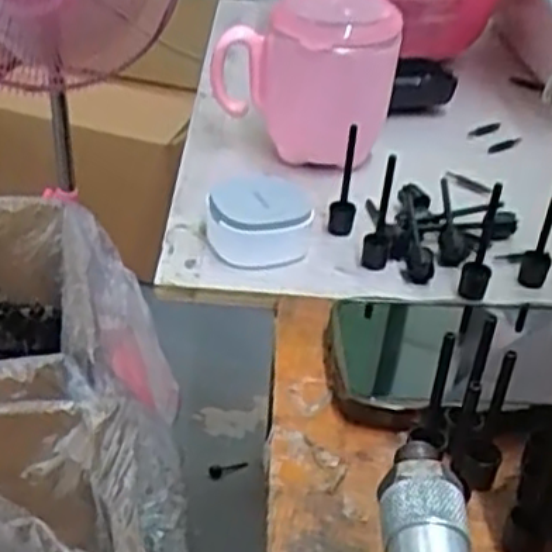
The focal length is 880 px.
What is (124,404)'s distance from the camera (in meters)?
0.754

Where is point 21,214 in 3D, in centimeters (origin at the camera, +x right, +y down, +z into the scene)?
(-29.8, -7.2, 102.5)

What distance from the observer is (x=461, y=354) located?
1.577 feet

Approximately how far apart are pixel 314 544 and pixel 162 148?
1243mm

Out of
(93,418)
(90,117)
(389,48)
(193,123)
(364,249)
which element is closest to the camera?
(364,249)

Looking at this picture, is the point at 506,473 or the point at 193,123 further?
the point at 193,123

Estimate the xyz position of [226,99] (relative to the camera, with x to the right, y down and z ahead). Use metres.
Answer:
(-0.032, -0.112, 0.566)

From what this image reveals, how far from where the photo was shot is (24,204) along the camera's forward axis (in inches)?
40.56

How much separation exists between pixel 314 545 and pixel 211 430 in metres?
1.070

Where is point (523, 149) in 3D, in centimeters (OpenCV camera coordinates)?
(16.2, -8.2, 59.3)

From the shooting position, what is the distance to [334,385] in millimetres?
382

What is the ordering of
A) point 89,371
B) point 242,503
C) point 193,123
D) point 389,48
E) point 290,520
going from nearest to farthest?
1. point 290,520
2. point 389,48
3. point 193,123
4. point 89,371
5. point 242,503

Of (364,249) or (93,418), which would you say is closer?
(364,249)

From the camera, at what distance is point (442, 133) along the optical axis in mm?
631

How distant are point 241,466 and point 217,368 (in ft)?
0.702

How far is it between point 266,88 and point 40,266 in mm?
564

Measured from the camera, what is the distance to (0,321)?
1.035 meters

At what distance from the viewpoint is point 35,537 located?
0.760 meters

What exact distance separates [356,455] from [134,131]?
1250 millimetres

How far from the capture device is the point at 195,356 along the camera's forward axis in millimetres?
1477

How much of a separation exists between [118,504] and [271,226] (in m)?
0.319

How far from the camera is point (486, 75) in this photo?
72.3 centimetres
